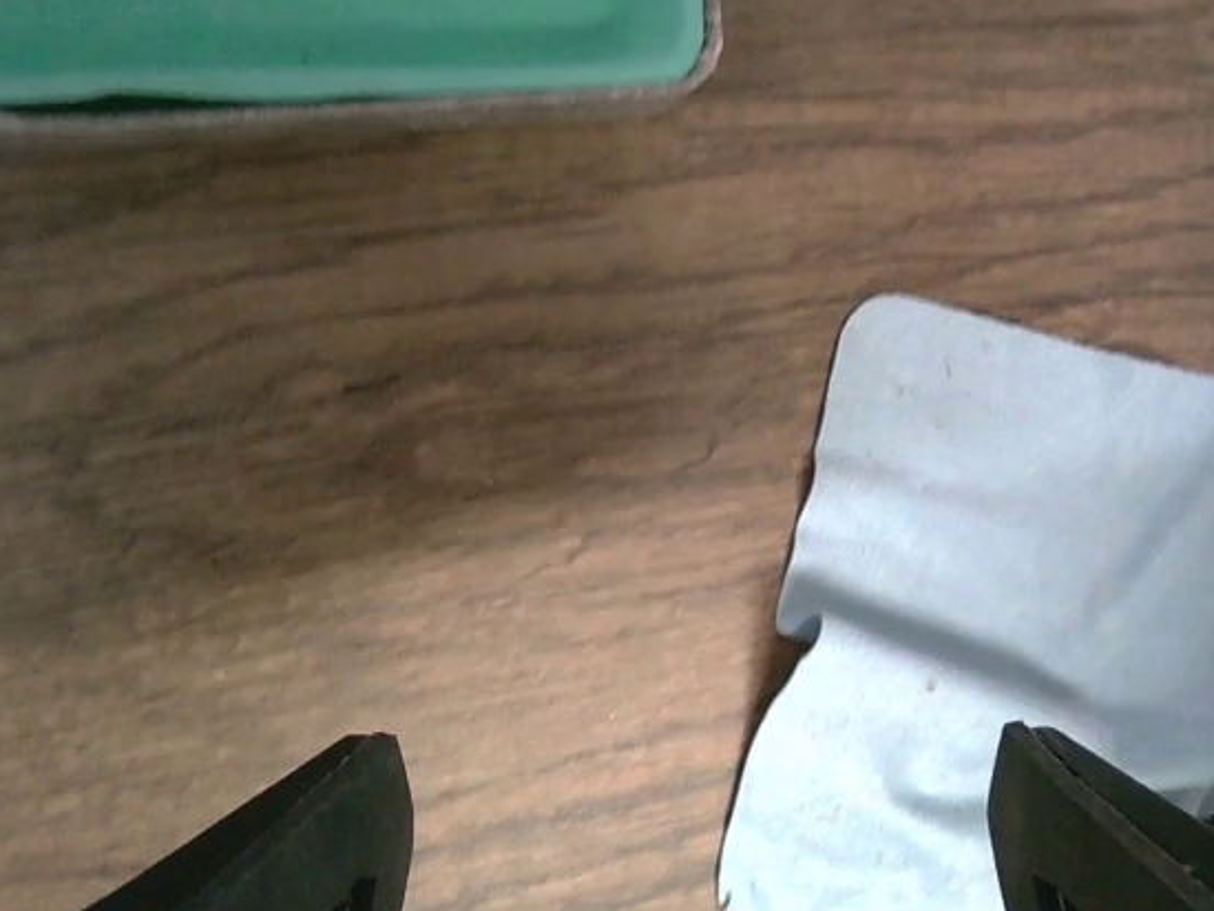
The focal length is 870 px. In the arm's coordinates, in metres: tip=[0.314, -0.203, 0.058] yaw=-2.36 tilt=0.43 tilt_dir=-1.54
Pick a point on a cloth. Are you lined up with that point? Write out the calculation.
Cloth: pixel (1053, 533)
Going straight down, the gripper lands at: (610, 641)
Error right in the picture: about 0.086 m
Error up in the picture: about 0.012 m
Picture right, in the arm's axes = (cos(yaw), sin(yaw)) = (cos(-2.36), sin(-2.36)) = (-0.710, -0.704)
Picture up, in the arm's axes = (-sin(yaw), cos(yaw)) = (0.704, -0.710)
Move = error right * picture right + error up * picture up = 0.086 * (-0.710, -0.704) + 0.012 * (0.704, -0.710) = (-0.053, -0.069) m
New position = tip + move = (0.314, -0.203) + (-0.053, -0.069) = (0.261, -0.272) m
Length of the move = sqrt((-0.053)^2 + (-0.069)^2) = 0.087 m
Lined up (within 0.02 m)? 0.087 >= 0.02, so no
